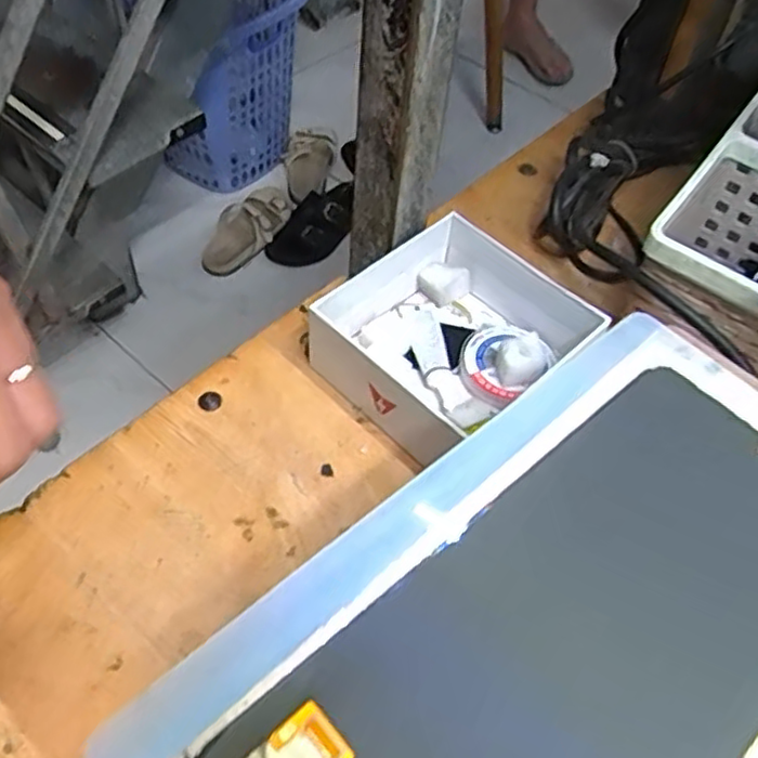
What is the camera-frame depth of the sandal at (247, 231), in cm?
147.5
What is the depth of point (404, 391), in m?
0.335
